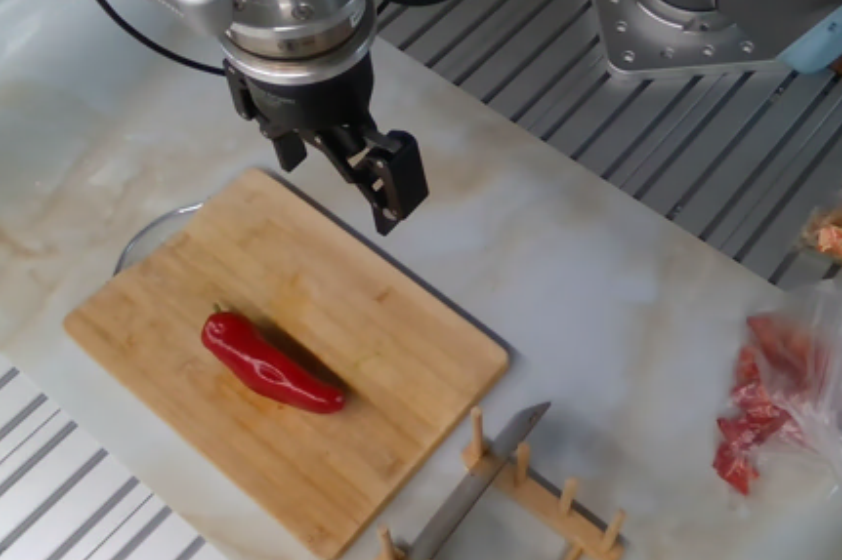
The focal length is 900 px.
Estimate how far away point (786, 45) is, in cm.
89.0
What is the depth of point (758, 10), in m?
0.89
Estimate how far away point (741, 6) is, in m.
0.91
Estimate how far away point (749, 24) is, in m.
0.92
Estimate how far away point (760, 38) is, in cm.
91.6
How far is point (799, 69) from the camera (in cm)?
90.1
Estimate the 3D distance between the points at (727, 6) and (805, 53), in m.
0.10
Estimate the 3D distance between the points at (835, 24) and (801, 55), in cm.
4.5
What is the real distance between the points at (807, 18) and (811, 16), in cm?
0.4
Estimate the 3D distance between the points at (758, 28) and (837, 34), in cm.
8.3
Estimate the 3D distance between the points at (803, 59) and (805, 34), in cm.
2.6
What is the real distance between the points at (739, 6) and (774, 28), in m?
0.05
